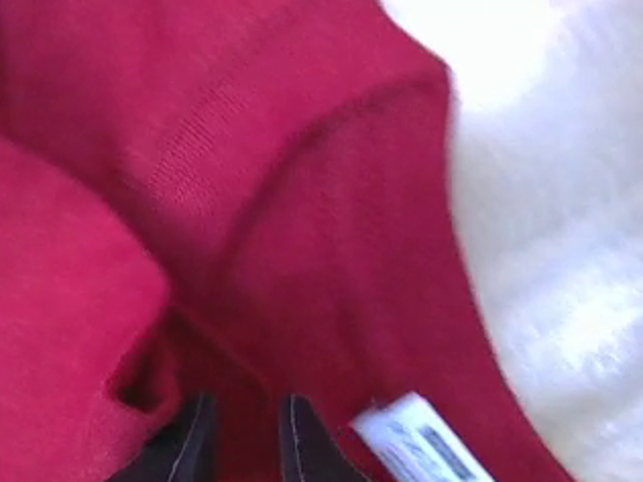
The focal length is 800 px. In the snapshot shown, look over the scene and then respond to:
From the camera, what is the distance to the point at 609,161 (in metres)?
0.150

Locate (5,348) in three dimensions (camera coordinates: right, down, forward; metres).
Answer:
(-0.060, 0.020, 0.146)

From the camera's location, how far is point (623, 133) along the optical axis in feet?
0.490

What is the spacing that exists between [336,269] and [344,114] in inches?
1.10

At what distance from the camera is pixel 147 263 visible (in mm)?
140

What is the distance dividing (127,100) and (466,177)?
64 mm

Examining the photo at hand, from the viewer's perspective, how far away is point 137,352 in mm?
140

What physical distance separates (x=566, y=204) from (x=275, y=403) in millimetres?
66

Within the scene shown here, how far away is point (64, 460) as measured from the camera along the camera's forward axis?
0.149 metres

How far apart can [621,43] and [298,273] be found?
2.79 inches

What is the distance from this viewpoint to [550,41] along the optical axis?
14.9 centimetres

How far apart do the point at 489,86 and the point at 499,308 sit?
0.041 metres

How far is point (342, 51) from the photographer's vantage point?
143mm

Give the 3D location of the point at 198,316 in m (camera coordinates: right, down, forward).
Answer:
(-0.023, 0.014, 0.147)

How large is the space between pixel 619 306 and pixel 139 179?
0.303 ft

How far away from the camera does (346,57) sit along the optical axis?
143mm

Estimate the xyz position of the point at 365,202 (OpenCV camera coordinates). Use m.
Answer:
(0.008, -0.007, 0.148)

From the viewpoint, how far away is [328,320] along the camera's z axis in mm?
149
